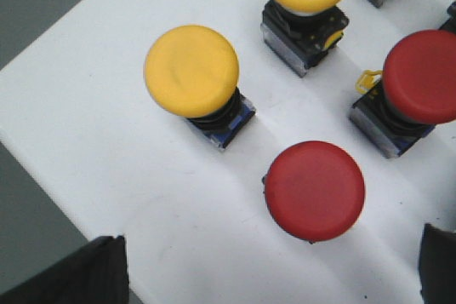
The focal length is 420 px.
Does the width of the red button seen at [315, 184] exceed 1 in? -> Yes
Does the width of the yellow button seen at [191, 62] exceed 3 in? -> No
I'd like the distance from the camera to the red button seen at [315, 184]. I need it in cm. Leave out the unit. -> 15.5
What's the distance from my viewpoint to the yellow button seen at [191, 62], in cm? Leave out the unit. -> 16.3
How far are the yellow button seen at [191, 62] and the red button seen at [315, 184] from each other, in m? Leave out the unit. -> 0.067
